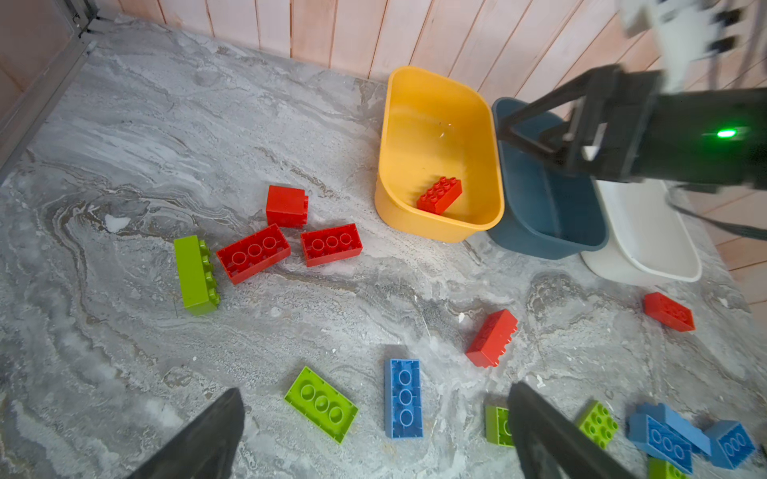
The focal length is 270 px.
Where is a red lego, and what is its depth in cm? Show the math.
Pixel: (262, 250)
Opposite edges: (246, 237), (263, 269)
Span in pixels = √((263 − 246)² + (269 − 237)²) = 36 px
Actual span ≈ 3.7 cm
Depth = focal length × actual span / span in pixels = 270 × 3.7 / 36 = 27.8 cm
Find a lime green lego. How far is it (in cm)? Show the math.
Pixel: (312, 396)
Opposite edges: (294, 382), (349, 426)
Span in pixels = √((349 − 294)² + (426 − 382)²) = 70 px
Actual span ≈ 6.3 cm
Depth = focal length × actual span / span in pixels = 270 × 6.3 / 70 = 24.3 cm
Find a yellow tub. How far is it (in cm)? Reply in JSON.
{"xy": [438, 137], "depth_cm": 44.3}
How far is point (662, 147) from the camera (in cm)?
18.1
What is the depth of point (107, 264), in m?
0.253
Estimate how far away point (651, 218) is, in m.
0.456
